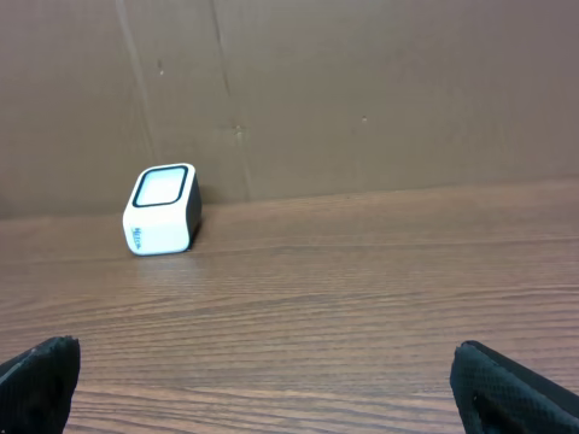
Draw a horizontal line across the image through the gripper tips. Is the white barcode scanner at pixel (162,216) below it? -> Nope.
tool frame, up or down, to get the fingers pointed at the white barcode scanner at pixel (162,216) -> down
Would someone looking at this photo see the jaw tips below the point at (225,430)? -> Nope.
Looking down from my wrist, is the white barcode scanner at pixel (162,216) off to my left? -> Yep.
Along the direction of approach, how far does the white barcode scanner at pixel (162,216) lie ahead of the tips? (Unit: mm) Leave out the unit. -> 389
